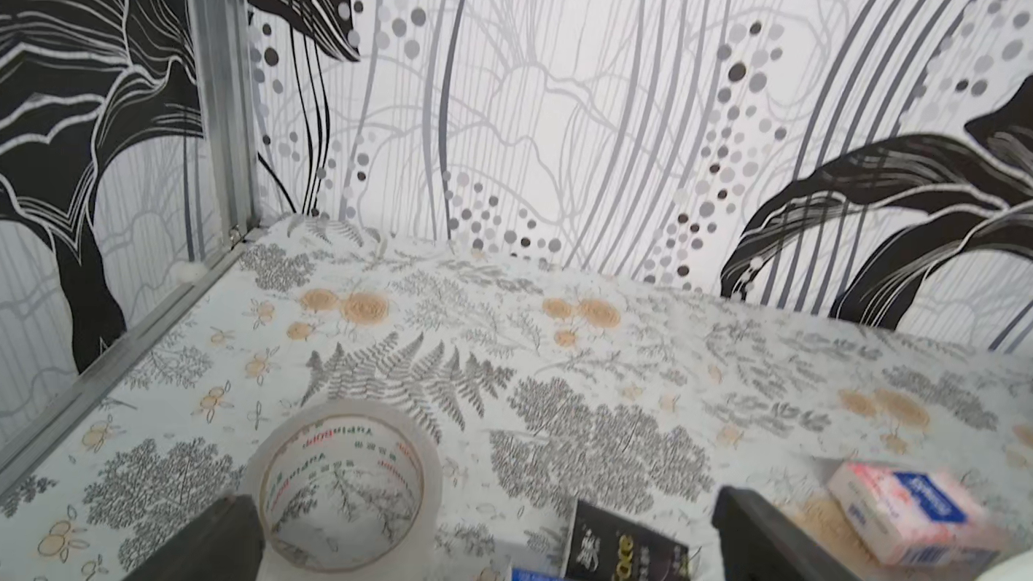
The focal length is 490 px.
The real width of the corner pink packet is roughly 2.4 in.
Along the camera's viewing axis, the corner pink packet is 12.0 in out.
